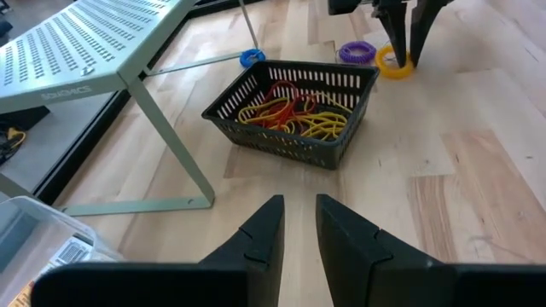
Input: how far forward must the claw go to be level with the black basket @ (293, 111)
Output: 22.8 cm.
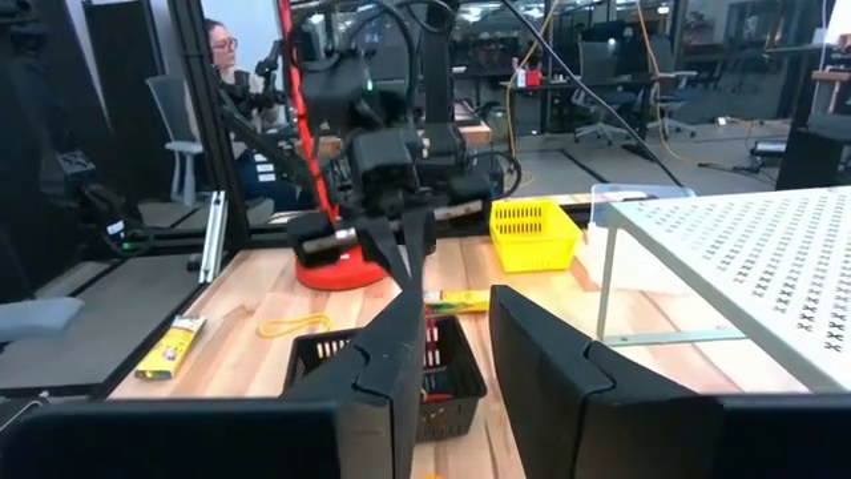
Input: how far forward must the claw go to be level with the basket @ (455, 381)
Output: 23.0 cm.
